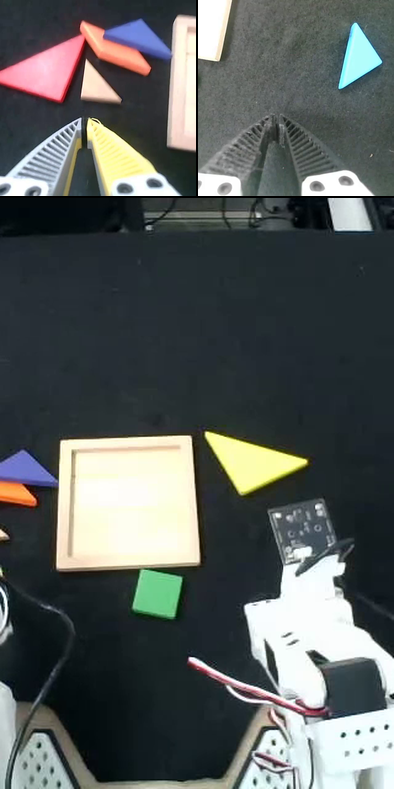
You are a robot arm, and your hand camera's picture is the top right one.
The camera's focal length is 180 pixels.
[request] Camera distance of the light blue triangle @ (359, 57), in millimeters? A rough figure will do.
[reply] About 138mm from the camera.
[request] The light blue triangle @ (359, 57) and pixel (338, 76): distance, in millimeters? A rough figure will do.
[reply] Just about 20mm.
[request] Measure pixel (359, 91) to pixel (235, 9), straight line. (Unit: millimeters) A rough figure will do.
[reply] approx 118mm
[request] how far pixel (361, 118) from pixel (390, 164)
(Unit: millimeters) A rough figure will do.
[reply] About 41mm, straight-line.
[request] Tell me the distance from the camera to pixel (390, 164). (Unit: millimeters) A rough figure will do.
[reply] Around 143mm.
[request] Between pixel (345, 26) and pixel (375, 51), how far is it, in millimeters? A rough figure will do.
[reply] The distance is about 31mm.
[request] How far does the camera sit from pixel (375, 51), in millimeters? A rough figure will do.
[reply] It's 141mm away.
